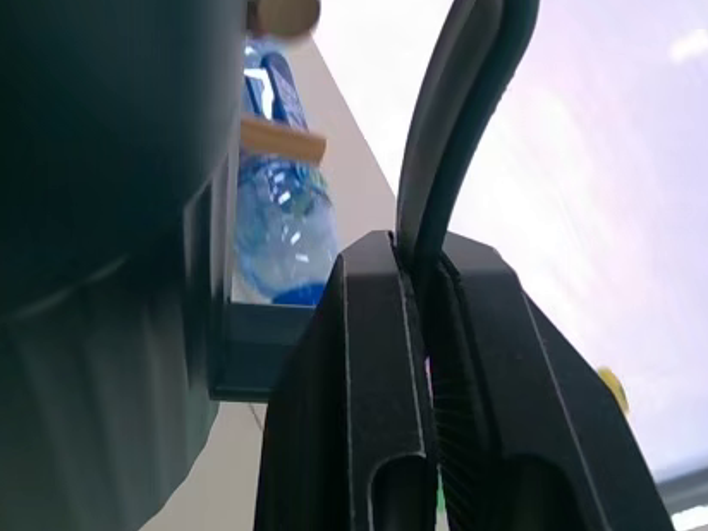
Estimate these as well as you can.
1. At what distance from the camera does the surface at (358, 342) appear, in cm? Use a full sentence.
The surface at (358, 342) appears at a camera distance of 7 cm.
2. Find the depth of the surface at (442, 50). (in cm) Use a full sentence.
Measured from the camera, the surface at (442, 50) is 7 cm away.
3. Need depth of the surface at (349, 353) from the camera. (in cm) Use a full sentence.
From the viewpoint of this photo, the surface at (349, 353) is 7 cm away.
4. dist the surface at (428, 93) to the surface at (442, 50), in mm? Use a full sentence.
The direct distance between the surface at (428, 93) and the surface at (442, 50) works out to 5 mm.
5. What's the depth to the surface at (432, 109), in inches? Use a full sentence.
The surface at (432, 109) lies at roughly 3 in from the camera.
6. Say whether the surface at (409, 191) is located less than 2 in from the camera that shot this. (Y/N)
N.
